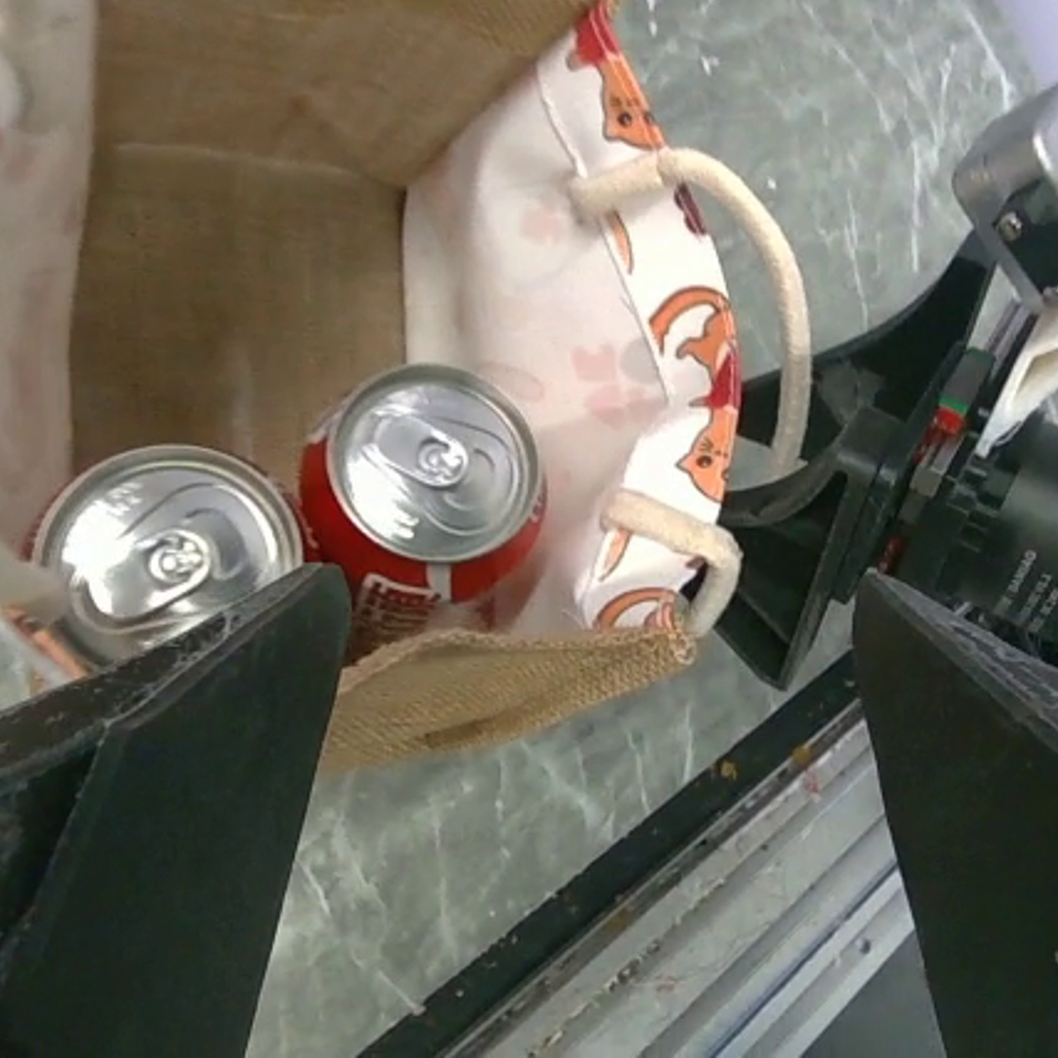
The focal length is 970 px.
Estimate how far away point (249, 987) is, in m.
0.112
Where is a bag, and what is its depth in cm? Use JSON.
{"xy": [271, 159], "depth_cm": 35.4}
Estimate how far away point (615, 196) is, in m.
0.274
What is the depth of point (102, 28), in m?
0.250
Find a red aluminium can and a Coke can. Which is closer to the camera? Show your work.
Red aluminium can: pixel (424, 499), depth ≈ 24.2 cm
Coke can: pixel (159, 536), depth ≈ 20.7 cm
Comparison: 20.7 < 24.2
Closer: Coke can
